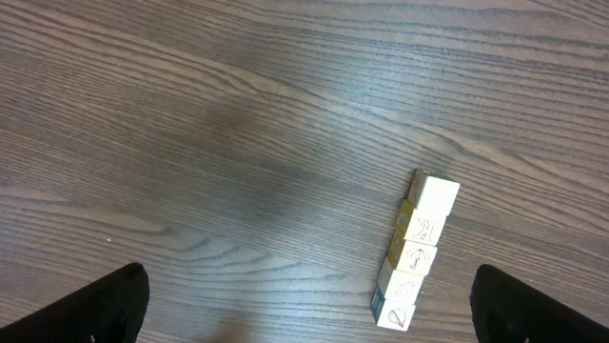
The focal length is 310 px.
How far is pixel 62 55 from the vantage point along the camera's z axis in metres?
0.262

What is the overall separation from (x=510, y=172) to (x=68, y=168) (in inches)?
16.34

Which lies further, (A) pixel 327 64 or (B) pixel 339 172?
(B) pixel 339 172

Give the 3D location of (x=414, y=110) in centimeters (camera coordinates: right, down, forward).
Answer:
(9.7, -5.6, 27.7)

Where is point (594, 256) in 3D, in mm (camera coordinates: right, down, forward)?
(294, 86, 312)

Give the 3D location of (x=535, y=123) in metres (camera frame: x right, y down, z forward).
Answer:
(0.210, -0.045, 0.281)

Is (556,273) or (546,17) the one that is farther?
(556,273)

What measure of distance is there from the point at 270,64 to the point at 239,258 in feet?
0.613

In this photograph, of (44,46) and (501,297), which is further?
(44,46)

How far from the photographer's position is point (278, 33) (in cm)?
26.1

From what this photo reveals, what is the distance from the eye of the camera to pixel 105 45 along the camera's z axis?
26.1 cm

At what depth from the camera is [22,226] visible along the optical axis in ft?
0.972

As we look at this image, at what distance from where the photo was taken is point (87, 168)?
284 mm

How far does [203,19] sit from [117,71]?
88 millimetres

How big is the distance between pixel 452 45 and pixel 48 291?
0.455 meters

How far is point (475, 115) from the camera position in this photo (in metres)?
0.279

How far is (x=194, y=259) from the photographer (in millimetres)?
307

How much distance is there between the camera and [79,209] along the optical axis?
29.3cm

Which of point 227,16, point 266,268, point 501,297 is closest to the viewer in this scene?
point 501,297

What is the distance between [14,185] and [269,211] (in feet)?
0.788

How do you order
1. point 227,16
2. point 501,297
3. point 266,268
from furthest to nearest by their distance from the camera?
1. point 266,268
2. point 227,16
3. point 501,297

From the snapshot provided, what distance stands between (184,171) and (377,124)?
183 mm

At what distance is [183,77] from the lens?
0.268 meters
